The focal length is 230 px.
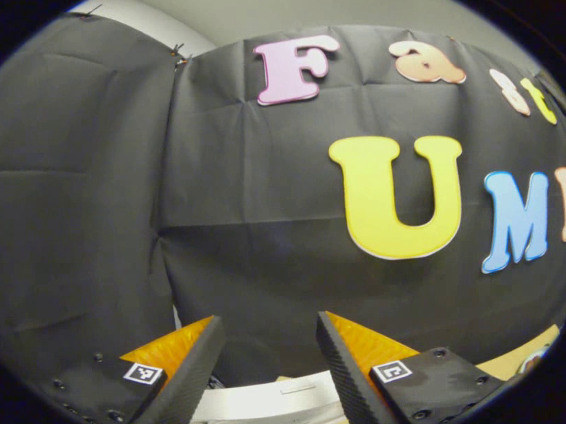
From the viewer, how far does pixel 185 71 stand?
72.2 cm

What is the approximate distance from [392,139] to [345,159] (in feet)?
0.470

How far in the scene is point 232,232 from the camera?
0.570 metres

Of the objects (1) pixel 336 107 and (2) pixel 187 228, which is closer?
(1) pixel 336 107

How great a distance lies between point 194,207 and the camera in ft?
1.972

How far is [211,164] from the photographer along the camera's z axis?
61.8 cm

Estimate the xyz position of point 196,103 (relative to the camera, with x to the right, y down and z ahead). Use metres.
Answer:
(-0.311, -0.461, 0.679)

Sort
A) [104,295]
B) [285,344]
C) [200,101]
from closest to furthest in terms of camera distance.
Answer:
[104,295], [285,344], [200,101]

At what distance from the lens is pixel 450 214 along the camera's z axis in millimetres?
423

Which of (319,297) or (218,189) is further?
(218,189)

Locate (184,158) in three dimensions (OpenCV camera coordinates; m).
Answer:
(-0.314, -0.198, 0.638)

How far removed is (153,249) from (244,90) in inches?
25.99

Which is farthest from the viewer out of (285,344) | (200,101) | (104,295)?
(200,101)

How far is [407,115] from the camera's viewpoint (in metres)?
0.475

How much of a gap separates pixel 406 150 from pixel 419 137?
6.4 cm

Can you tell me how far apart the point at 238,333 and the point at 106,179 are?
627 millimetres

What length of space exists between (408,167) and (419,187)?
2.42 inches

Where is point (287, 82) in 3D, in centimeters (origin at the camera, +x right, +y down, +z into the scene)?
(2.0, -47.0, 59.2)

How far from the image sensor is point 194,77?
0.709 metres

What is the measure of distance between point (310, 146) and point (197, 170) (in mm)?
341

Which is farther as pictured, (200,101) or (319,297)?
(200,101)

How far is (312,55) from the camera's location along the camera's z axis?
57.2cm

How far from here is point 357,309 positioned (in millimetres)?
489
